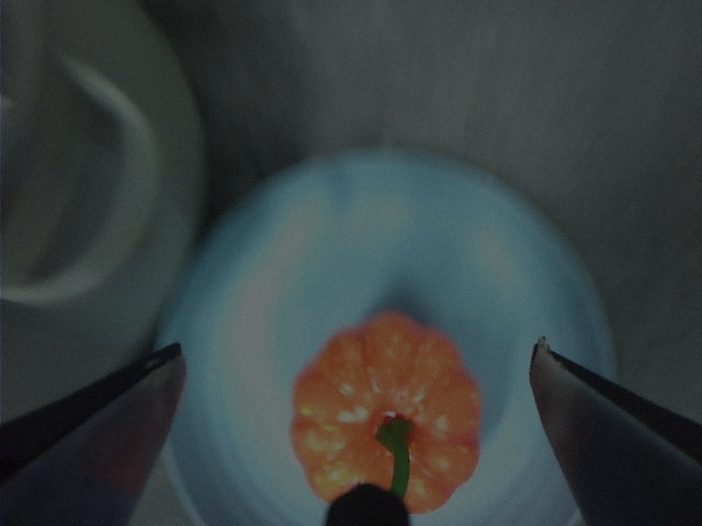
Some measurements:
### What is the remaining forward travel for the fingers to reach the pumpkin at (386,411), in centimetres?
4.0

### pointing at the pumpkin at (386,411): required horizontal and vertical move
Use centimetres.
right by 1.0 and down by 4.9

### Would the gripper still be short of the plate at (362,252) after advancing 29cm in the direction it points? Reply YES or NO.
NO

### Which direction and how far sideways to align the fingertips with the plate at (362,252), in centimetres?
right by 0.2

